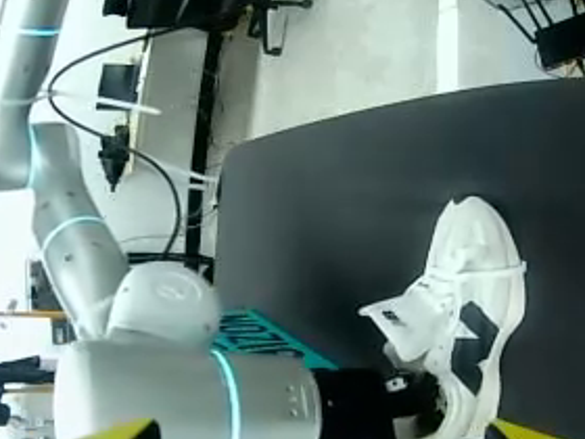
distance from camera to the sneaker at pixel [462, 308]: 41 centimetres
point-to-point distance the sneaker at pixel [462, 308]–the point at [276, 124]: 228 centimetres
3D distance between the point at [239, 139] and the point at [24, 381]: 220 centimetres
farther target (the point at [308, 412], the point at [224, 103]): the point at [224, 103]
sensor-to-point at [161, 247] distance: 333 centimetres
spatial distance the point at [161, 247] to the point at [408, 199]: 299 centimetres
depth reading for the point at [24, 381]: 230 centimetres
